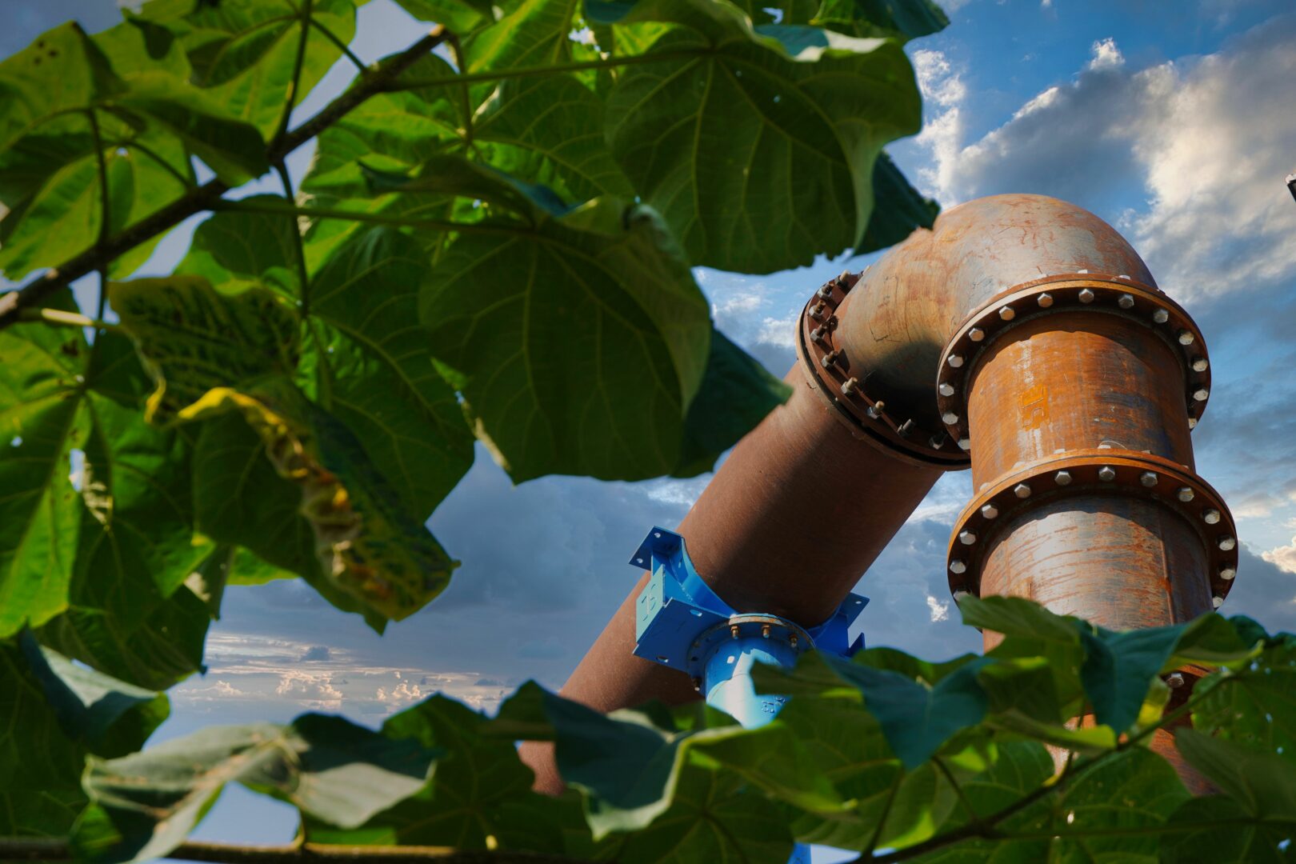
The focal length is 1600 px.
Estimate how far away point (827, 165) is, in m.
2.51
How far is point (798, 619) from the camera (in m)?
6.63
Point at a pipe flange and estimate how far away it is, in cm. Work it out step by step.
Pixel: (1094, 479)
Edges: (959, 514), (1224, 503)
Apparent span = sqrt((1224 - 959)^2 + (514 - 503)^2) = 265 px
Real span ≈ 71.2 cm
Distance from the camera = focal length * real span / apparent span = 1600 * 71.2 / 265 = 429.9 cm
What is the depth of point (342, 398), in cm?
260.6
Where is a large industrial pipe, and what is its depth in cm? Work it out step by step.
Pixel: (944, 397)
Edges: (524, 754), (1198, 340)
Apparent span = sqrt((1198 - 524)^2 + (754 - 340)^2) = 791 px
Real span ≈ 242.3 cm
Distance from the camera = focal length * real span / apparent span = 1600 * 242.3 / 791 = 490.1 cm
